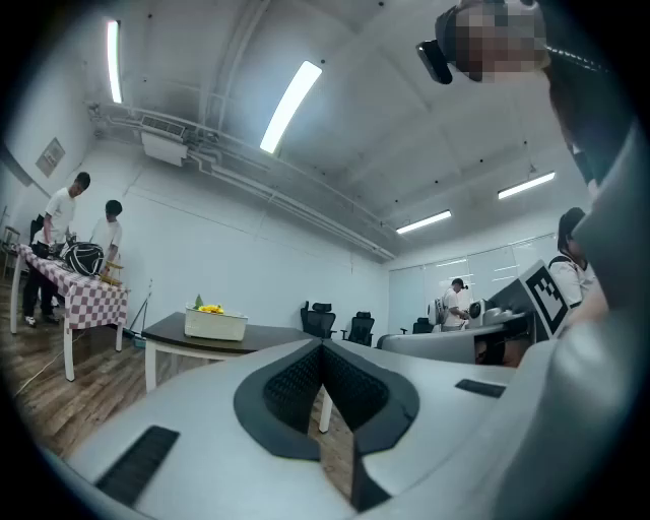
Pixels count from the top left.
The white basket near [215, 323] has a depth from the camera of 0.65 m.
As for the spot at [202, 355] and the spot at [224, 250], the farther away is the spot at [224, 250].
Of the two, the dark-topped table near [267, 336] and the spot at [401, 256], the one nearest the camera is the dark-topped table near [267, 336].
